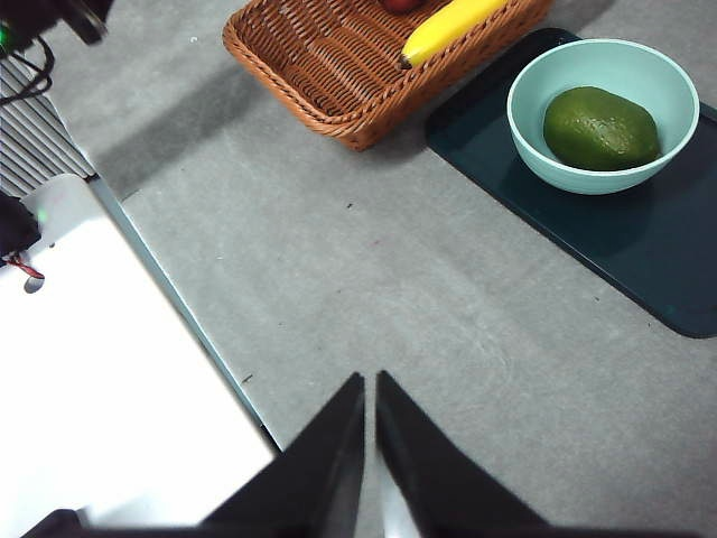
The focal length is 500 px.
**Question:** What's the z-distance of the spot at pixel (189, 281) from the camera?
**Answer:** 0.413 metres.

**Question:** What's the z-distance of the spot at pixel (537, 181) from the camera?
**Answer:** 0.389 metres.

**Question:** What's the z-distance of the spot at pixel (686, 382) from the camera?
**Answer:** 0.309 metres.

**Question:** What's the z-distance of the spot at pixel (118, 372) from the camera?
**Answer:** 0.389 metres.

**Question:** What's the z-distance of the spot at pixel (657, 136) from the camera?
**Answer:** 0.344 metres.

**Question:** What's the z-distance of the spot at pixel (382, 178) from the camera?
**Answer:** 0.422 metres.

